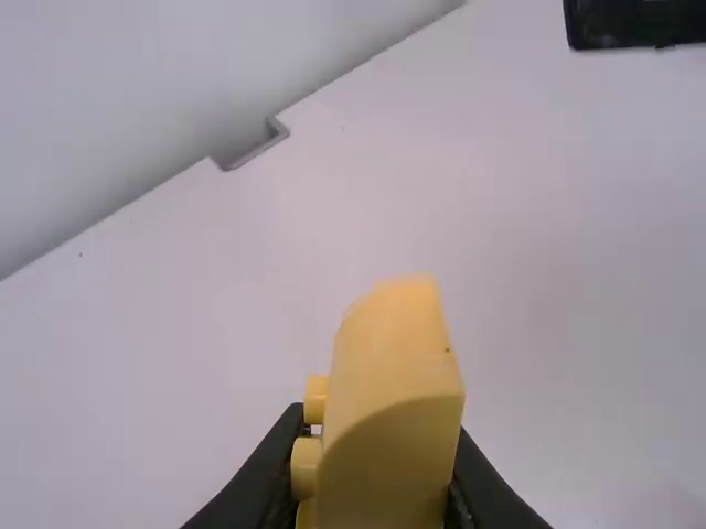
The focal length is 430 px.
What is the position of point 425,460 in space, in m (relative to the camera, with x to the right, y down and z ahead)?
(0.009, 0.027, 0.061)

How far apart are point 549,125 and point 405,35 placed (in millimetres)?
190

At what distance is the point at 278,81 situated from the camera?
383mm

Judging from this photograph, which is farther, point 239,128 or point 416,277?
point 239,128

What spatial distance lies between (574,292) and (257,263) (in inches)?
8.13

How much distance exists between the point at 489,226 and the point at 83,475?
0.948 ft

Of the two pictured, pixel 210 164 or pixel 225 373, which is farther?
pixel 210 164

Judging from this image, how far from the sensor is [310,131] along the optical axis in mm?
364

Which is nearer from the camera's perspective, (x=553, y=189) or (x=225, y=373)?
(x=225, y=373)

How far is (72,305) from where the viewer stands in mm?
302

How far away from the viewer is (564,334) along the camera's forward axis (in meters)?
0.249

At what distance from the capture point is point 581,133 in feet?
1.066

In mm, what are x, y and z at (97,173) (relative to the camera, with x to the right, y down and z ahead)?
(-211, -76, 339)

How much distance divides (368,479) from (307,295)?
222mm

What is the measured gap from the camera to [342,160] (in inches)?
13.47

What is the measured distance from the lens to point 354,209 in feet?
1.031

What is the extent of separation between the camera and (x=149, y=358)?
0.896ft
